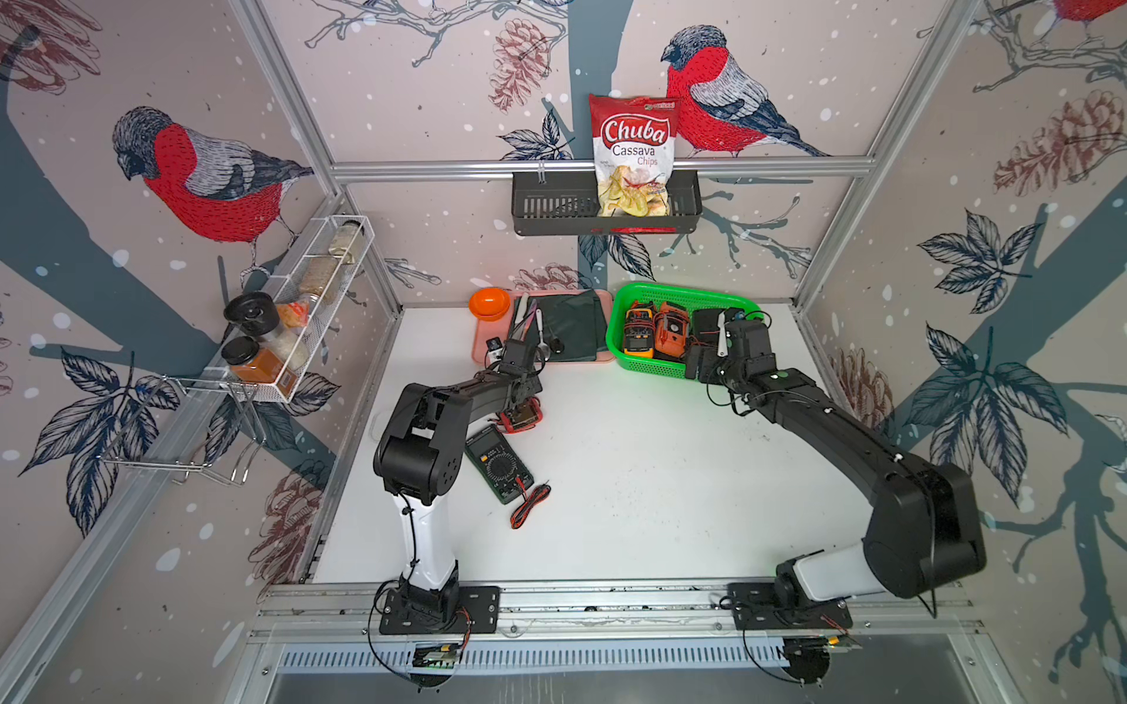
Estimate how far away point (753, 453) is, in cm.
95.1
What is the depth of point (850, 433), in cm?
51.8
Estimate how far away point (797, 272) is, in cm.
122.4
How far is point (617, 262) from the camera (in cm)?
120.3
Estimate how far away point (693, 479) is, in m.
0.899
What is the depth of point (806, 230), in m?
1.125
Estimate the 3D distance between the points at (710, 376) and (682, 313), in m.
0.339
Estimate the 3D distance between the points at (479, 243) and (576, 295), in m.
0.302
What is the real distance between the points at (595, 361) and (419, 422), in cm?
57.2
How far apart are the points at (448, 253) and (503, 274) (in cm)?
15.9
